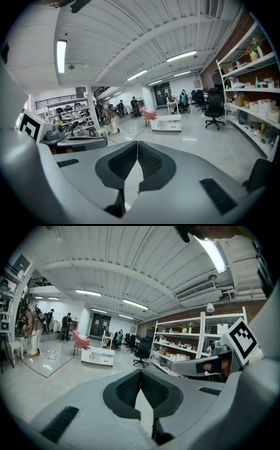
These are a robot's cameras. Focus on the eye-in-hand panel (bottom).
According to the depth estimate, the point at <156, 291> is 2.2 metres from the camera.
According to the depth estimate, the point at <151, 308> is 3.8 metres from the camera.
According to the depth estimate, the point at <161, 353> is 2.4 metres from the camera.
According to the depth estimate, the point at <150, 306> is 3.5 metres from the camera.
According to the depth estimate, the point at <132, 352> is 4.4 metres from the camera.
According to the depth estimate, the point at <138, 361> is 2.5 metres from the camera.
